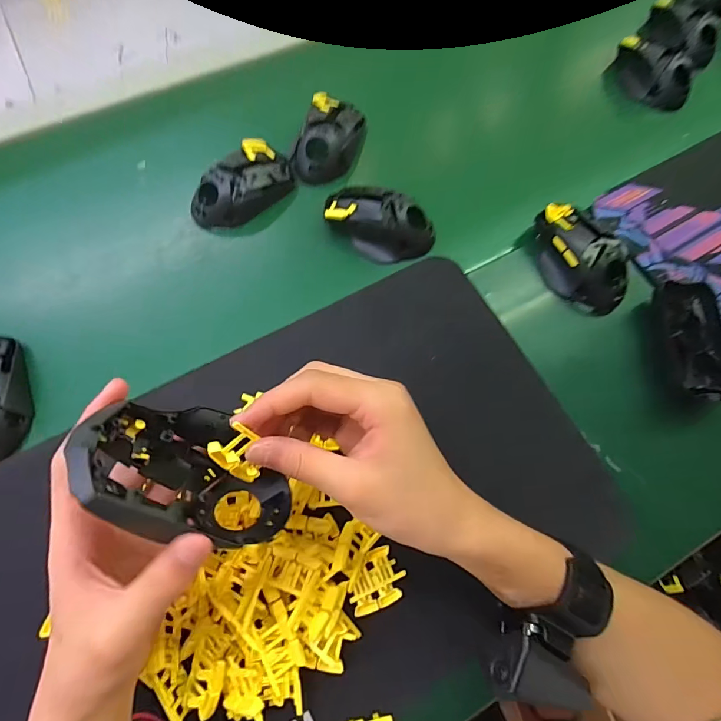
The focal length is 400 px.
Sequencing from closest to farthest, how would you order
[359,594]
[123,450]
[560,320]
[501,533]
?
[123,450], [501,533], [359,594], [560,320]

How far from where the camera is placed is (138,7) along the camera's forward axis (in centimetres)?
61.6

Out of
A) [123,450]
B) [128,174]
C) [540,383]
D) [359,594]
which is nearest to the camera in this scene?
[123,450]

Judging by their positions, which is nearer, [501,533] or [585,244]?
[501,533]

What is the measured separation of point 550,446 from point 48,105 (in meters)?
0.68

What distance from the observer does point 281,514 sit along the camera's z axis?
243 mm

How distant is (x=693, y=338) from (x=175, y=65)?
704 mm

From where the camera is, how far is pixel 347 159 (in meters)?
0.45

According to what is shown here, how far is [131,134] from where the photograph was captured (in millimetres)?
513

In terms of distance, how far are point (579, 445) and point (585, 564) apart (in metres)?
0.12

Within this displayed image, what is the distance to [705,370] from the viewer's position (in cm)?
35.5

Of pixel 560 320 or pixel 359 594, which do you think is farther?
pixel 560 320

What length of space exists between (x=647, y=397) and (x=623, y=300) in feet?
0.31

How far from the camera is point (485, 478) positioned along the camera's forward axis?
0.38 m

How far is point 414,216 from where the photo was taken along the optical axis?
1.349 feet

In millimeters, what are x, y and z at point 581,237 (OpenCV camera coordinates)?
(207, -115, 375)

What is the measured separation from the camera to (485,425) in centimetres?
38.3

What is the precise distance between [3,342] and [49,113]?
0.31 meters

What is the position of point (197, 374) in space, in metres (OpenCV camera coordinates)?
(-0.148, 0.013, 0.362)

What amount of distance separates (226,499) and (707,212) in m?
0.55

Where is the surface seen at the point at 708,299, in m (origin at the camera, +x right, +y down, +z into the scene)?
(0.318, -0.056, 0.366)

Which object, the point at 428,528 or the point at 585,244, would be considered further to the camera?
the point at 585,244

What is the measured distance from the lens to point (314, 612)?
268 millimetres
